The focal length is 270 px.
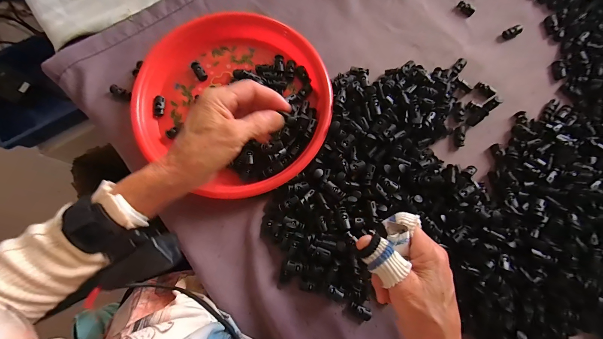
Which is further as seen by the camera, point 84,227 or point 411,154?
point 411,154

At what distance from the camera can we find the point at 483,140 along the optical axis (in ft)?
1.266

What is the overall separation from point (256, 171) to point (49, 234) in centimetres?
20.4

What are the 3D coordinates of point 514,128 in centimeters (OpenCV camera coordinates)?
(29.7, -5.7, 38.0)

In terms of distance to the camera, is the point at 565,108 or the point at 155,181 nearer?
the point at 155,181

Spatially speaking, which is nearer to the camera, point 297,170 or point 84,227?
point 84,227

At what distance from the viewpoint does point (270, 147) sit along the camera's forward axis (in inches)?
13.67

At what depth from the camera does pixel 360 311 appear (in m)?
0.327

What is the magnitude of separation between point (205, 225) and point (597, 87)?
0.575 m

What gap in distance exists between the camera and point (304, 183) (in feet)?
1.137

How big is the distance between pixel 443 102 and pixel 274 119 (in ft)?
0.826

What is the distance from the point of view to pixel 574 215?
1.028 ft

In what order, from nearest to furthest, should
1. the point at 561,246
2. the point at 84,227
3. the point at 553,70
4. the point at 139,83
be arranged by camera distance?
the point at 84,227 < the point at 561,246 < the point at 139,83 < the point at 553,70

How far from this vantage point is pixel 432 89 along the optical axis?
368mm

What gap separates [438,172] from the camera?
0.346 metres

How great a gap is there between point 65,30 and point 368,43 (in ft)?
1.478

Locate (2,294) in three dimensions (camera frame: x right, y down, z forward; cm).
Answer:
(-23.2, 9.7, 21.2)

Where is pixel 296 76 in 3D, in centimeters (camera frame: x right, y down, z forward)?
(-0.8, -13.3, 39.4)

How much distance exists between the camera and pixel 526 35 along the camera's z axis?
16.66 inches

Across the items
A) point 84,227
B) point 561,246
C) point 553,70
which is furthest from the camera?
point 553,70

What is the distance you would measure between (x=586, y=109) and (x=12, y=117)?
1168 millimetres

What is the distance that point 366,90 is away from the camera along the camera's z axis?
0.365m

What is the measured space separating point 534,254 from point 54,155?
1022 millimetres
